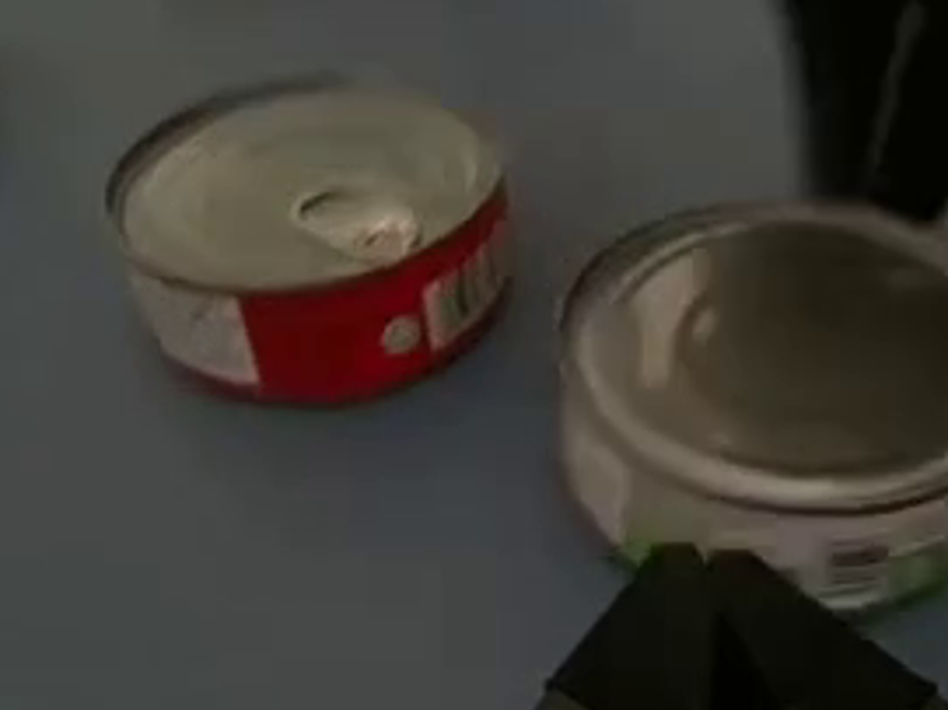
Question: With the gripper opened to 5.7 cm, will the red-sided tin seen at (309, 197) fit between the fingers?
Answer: no

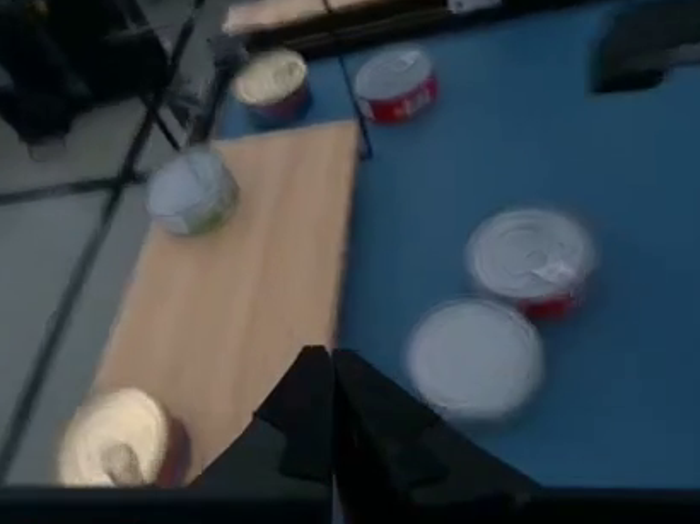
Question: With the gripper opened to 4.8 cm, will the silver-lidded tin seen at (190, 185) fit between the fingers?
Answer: no

